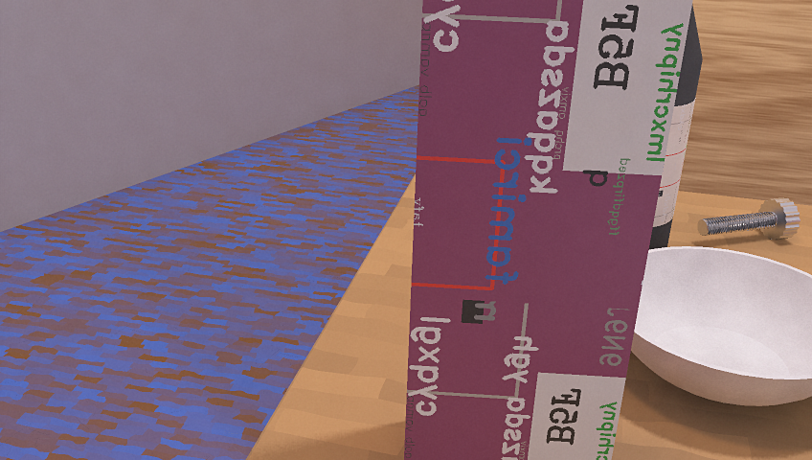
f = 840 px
**Question:** depth from camera for pixel [647, 308]
(Unit: centimeters) Answer in JSON.
**Answer:** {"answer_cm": 46.8}

**Question:** Is the bowl seen at [726, 325] farther from the camera than the bolt seen at [768, 220]? Answer in JSON.
**Answer:** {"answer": false}

**Question:** Determine whether pixel [530, 72] is positioned at a distance of less than 50 centimetres from the camera. Answer in JSON.
**Answer:** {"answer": true}

